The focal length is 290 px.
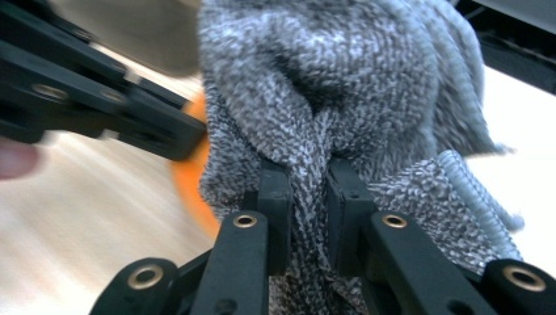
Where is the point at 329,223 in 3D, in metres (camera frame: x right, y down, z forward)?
(0.016, 0.020, 0.085)

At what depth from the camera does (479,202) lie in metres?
0.09

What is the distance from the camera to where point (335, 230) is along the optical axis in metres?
0.08

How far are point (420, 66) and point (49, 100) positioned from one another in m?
0.12

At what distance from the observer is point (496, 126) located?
30.5 cm

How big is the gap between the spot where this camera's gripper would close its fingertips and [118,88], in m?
0.09

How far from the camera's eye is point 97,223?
0.18 m

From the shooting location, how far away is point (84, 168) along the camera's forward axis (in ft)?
0.68

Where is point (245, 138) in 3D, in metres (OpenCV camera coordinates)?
(-0.010, -0.006, 0.092)

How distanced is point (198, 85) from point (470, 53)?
22.8 centimetres

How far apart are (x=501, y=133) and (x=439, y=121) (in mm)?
260

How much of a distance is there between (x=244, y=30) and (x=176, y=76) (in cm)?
21.2

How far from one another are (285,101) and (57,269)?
17.4cm

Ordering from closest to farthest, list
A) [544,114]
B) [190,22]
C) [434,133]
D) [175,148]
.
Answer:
1. [434,133]
2. [175,148]
3. [190,22]
4. [544,114]

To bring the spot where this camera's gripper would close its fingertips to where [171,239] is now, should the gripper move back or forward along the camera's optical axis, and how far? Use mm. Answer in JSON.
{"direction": "forward", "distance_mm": 73}

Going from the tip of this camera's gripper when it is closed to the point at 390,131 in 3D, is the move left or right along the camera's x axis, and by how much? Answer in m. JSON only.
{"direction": "right", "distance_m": 0.030}

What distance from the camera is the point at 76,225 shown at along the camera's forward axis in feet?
0.60

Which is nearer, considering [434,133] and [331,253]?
[331,253]

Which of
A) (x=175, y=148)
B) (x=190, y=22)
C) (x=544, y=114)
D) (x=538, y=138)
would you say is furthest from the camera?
(x=544, y=114)

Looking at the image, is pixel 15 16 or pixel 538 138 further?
pixel 538 138

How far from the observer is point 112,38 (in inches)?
10.61

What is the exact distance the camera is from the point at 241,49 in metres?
0.09

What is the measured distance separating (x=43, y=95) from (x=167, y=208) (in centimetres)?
11.7

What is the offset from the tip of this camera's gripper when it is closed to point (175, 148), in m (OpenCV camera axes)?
(-0.060, -0.011, 0.029)

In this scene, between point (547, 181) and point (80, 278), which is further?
point (547, 181)

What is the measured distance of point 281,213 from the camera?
2.95 inches

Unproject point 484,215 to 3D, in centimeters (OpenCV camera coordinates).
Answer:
(6.5, 1.8, 8.9)
